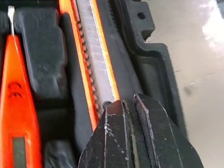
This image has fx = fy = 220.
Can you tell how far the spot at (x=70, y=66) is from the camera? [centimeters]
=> 11.3cm
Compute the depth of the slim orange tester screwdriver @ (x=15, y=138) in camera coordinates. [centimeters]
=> 9.1cm
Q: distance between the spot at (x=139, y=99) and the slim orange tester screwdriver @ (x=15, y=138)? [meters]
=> 0.055m
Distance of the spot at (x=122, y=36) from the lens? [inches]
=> 4.8in
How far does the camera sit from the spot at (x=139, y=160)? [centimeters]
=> 6.0cm
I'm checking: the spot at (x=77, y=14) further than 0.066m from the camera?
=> yes
